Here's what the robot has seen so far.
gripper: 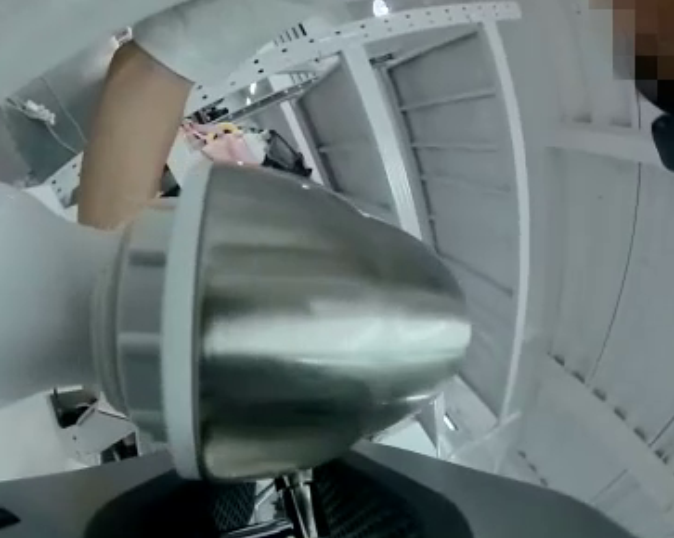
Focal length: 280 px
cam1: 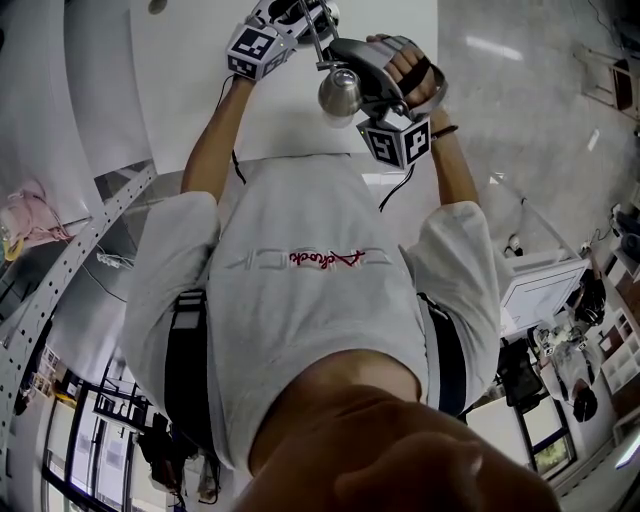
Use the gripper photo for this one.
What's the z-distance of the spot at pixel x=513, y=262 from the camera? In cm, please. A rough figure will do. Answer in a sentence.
The camera is 99 cm from the spot at pixel x=513, y=262.

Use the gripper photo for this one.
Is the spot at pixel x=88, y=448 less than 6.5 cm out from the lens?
no

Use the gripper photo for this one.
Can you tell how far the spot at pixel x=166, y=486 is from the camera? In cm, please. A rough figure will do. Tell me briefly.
5 cm from the camera.

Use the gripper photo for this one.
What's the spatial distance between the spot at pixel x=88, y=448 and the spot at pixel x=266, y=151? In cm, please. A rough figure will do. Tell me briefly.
74 cm

